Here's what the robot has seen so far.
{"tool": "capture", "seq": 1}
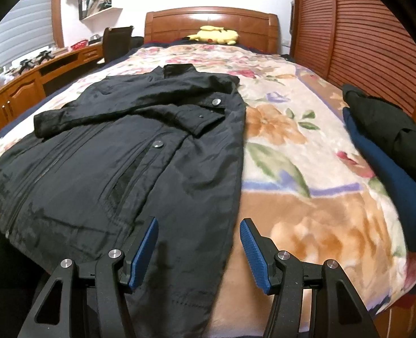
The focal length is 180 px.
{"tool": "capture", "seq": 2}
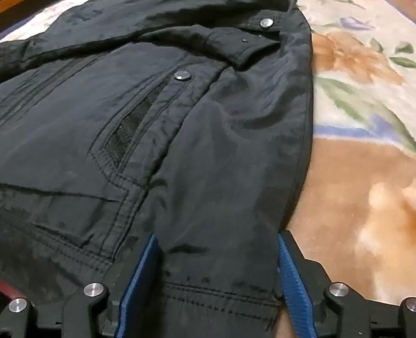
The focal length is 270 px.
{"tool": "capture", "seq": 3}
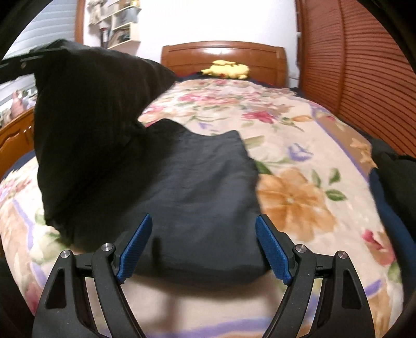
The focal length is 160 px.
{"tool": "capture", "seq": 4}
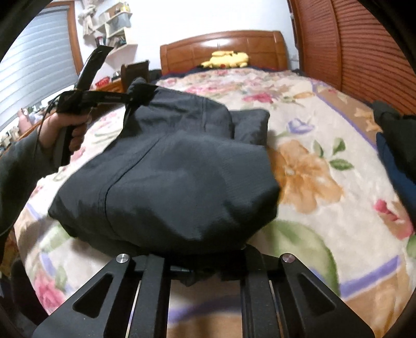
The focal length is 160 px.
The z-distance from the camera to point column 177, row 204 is 7.7 cm.
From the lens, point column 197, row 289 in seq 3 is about 13.1 cm away.
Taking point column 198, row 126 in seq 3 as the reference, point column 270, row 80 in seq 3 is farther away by 93.9 cm.
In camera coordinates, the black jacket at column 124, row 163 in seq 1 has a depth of 18.6 cm.
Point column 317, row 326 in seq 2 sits 6.1 cm from the camera.
